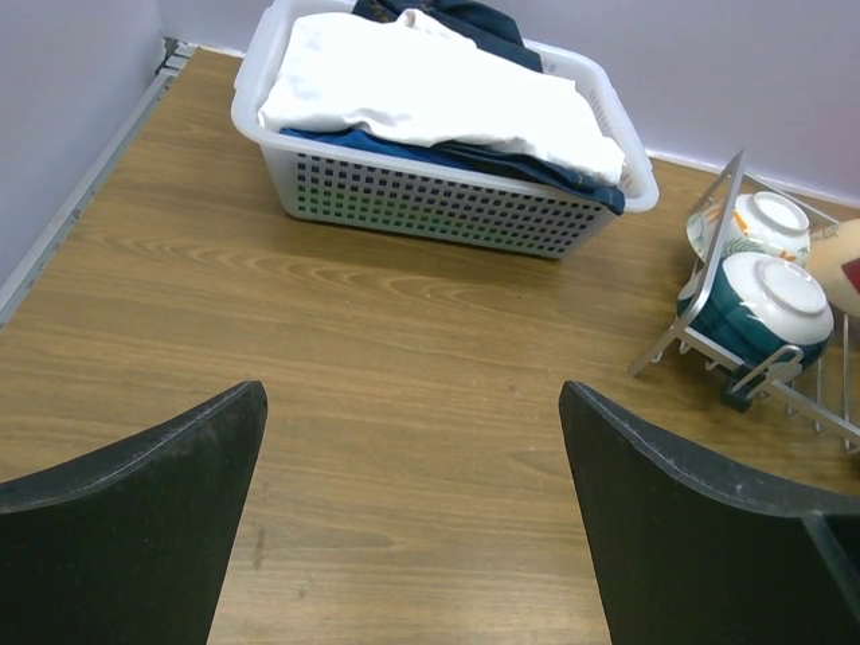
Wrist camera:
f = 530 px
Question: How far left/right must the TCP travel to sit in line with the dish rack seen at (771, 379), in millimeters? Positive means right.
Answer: 255

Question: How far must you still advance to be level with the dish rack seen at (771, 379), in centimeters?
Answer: 14

